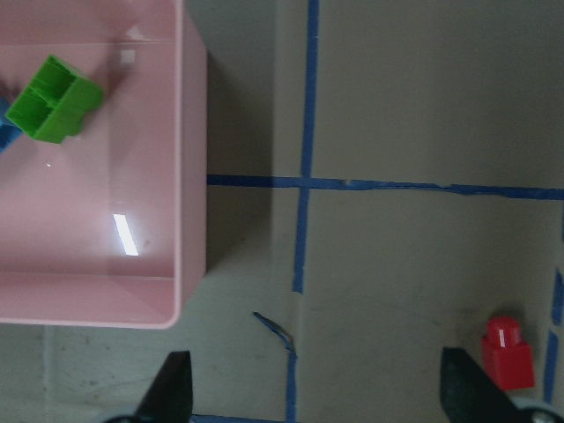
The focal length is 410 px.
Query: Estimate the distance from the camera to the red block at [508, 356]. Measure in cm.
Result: The red block at [508, 356] sits about 35.0cm away.
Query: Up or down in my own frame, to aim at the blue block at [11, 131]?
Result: Nudge it up.
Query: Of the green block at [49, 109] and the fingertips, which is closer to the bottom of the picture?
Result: The fingertips are closer to the bottom edge than the green block at [49, 109].
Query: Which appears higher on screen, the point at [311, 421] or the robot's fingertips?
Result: The robot's fingertips are higher in the photo.
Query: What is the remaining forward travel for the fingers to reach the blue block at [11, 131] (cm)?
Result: That'd be 23.5cm.
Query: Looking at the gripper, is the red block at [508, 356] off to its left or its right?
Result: Right, judging by the image.
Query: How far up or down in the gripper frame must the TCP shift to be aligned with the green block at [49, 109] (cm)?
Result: Just 12.4cm up.
